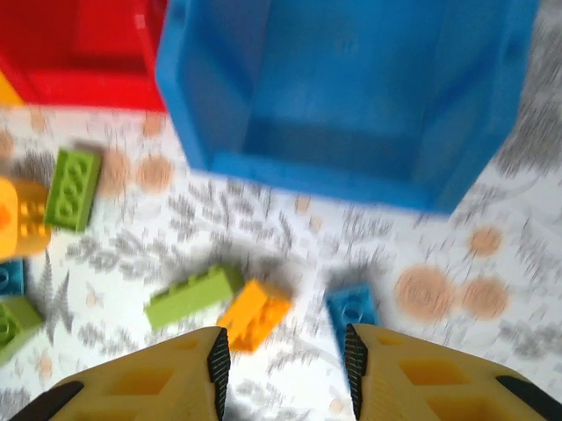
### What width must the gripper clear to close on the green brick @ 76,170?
3.6 cm.

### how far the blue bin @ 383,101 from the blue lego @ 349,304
14.4 cm.

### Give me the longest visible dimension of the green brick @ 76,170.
6.3 cm.

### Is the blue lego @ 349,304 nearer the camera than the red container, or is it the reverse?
The blue lego.

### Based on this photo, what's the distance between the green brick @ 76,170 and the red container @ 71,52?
9.9 cm.

